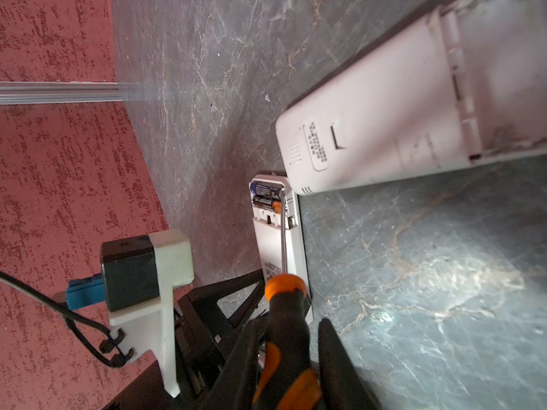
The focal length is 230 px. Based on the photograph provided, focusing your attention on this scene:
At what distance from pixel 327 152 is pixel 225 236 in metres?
0.232

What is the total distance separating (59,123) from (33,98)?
0.069m

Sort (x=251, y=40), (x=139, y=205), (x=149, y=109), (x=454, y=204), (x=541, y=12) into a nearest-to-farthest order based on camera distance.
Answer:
(x=541, y=12) < (x=454, y=204) < (x=251, y=40) < (x=149, y=109) < (x=139, y=205)

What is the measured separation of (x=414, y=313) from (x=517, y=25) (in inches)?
5.01

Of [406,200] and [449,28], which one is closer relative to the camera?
[449,28]

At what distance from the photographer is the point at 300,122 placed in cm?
13.7

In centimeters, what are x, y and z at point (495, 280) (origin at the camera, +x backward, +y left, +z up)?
(-9.4, -9.5, -3.0)

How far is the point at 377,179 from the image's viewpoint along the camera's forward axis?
0.109 metres

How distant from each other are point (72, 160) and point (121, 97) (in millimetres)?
214

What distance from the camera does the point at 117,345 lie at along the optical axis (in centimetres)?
14.5

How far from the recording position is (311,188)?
14.4 centimetres

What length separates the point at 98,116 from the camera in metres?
0.674

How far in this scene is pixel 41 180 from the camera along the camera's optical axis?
579 mm

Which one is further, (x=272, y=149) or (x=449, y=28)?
(x=272, y=149)

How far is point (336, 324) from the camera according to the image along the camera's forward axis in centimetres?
18.7

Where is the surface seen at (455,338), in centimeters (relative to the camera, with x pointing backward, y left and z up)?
(-11.4, -9.4, -6.4)

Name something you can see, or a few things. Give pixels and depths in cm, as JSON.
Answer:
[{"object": "larger white remote", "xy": [424, 106], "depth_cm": 8.3}]

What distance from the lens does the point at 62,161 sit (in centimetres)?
60.8
